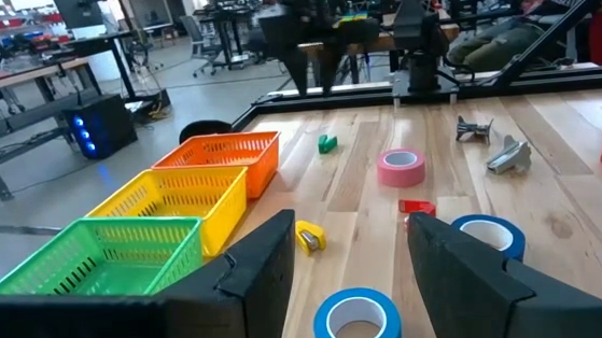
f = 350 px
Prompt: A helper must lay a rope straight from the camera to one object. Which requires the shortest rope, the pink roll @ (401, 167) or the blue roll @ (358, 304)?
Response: The blue roll

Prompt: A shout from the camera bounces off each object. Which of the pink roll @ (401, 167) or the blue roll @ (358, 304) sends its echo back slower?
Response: The pink roll

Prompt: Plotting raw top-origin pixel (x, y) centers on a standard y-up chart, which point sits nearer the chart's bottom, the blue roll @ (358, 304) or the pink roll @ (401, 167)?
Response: The pink roll

